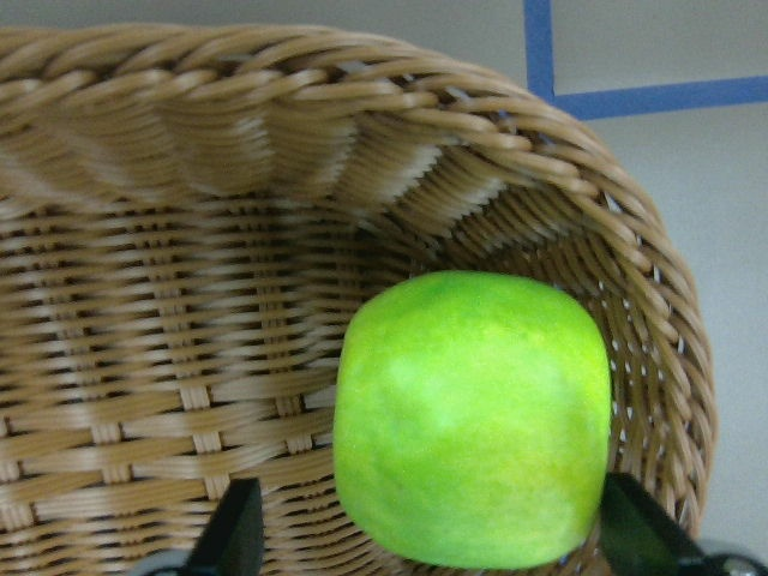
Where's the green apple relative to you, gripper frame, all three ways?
1.0 cm to the right, then 2.8 cm up, then 2.1 cm back

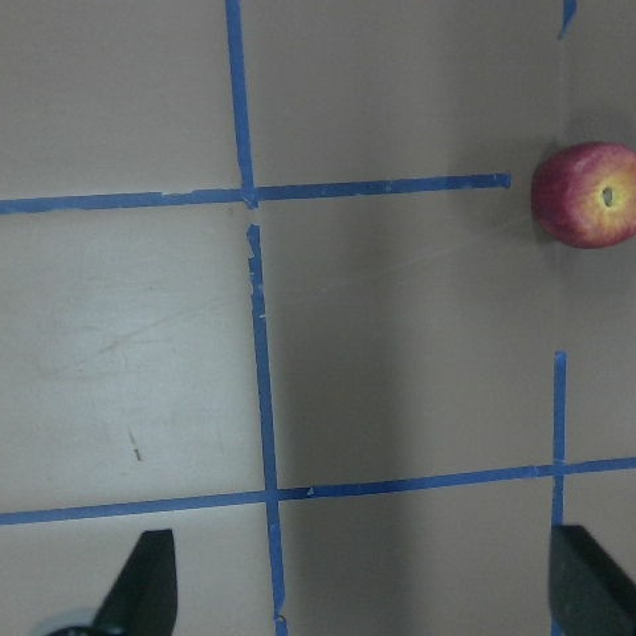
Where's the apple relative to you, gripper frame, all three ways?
17.5 cm to the right, then 11.8 cm up, then 26.7 cm forward

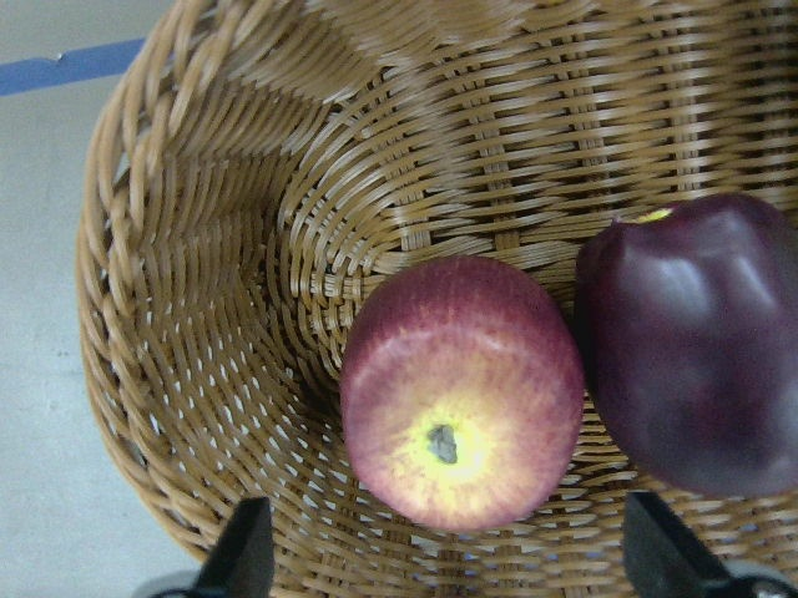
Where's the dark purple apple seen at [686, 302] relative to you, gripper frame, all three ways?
6.5 cm to the right, then 5.7 cm up, then 0.2 cm forward

